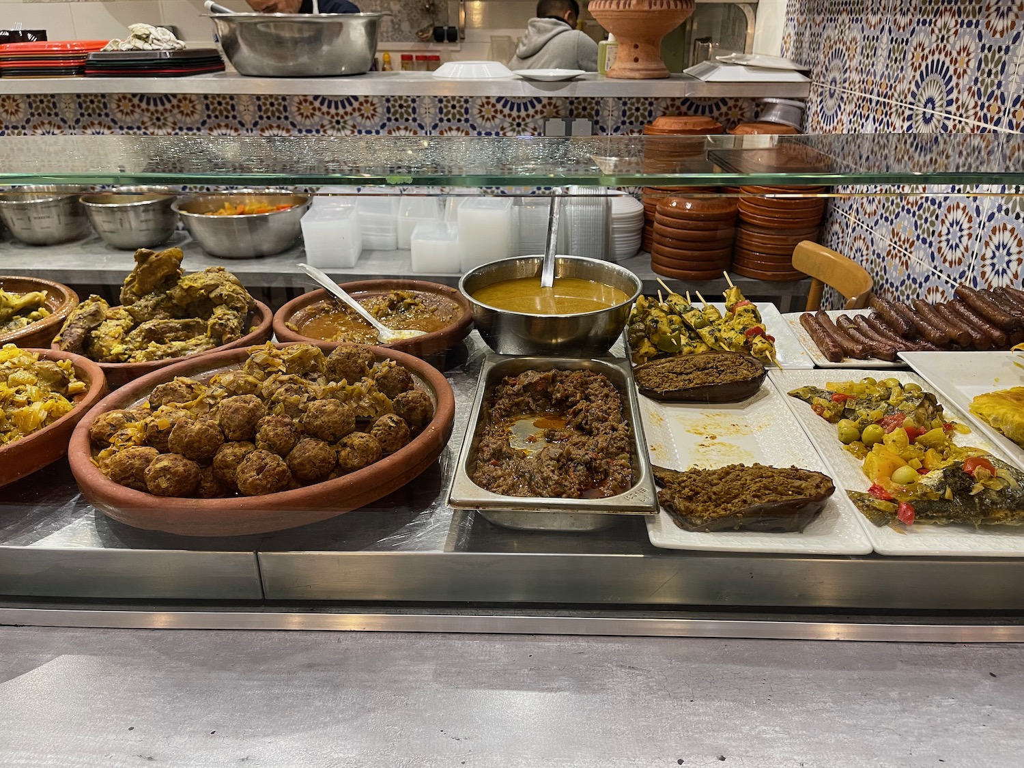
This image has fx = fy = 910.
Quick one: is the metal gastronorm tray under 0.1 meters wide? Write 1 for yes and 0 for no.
0

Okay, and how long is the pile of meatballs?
Roughly 0.4 meters.

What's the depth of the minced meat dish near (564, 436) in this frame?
Maybe 1.3 meters.

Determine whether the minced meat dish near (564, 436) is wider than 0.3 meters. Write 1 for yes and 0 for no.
0

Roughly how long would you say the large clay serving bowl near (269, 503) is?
It measures roughly 0.5 meters.

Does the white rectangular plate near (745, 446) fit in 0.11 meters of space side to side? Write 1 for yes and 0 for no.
0

